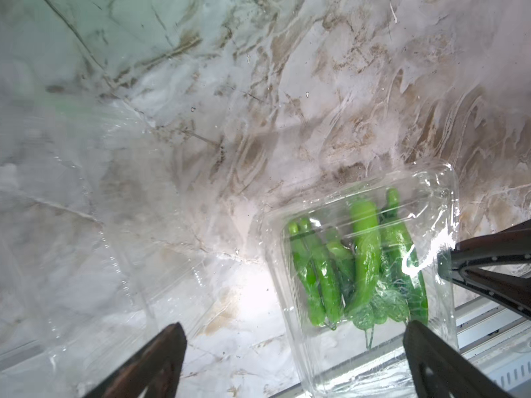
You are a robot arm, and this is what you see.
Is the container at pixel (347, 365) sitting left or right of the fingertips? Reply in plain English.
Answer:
To reach the container at pixel (347, 365), the hand has to go right.
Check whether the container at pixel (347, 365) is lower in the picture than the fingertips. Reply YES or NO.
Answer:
YES.
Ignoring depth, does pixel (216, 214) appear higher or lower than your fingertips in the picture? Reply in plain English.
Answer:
Pixel (216, 214) is higher in the picture.
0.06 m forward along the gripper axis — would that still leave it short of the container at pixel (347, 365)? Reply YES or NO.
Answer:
YES
